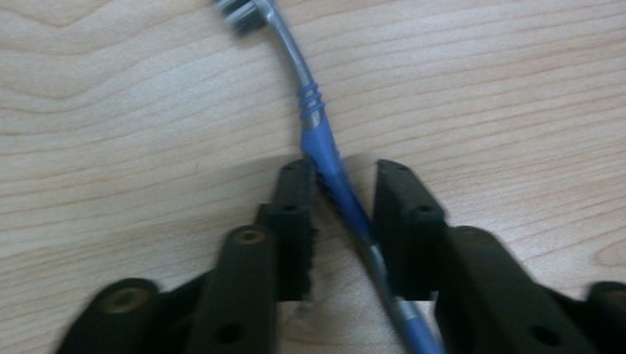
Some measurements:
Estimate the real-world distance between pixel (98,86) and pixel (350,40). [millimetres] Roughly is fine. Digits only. 88
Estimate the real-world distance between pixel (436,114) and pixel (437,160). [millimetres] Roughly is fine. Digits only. 17
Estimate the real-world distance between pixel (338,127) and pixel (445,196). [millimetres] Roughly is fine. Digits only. 46
